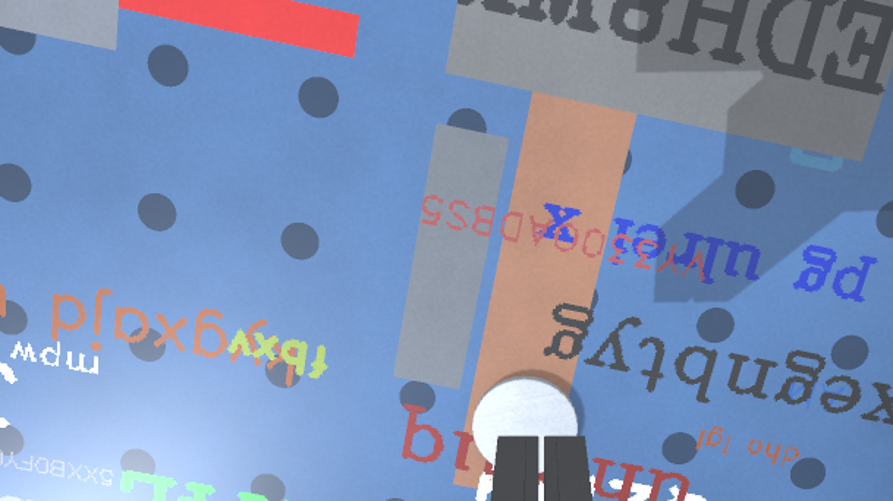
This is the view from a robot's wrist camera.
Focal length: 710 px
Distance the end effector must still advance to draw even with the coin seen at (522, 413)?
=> 3.2 cm
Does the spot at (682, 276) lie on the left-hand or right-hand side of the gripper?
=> right
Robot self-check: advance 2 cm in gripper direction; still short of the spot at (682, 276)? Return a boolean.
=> true
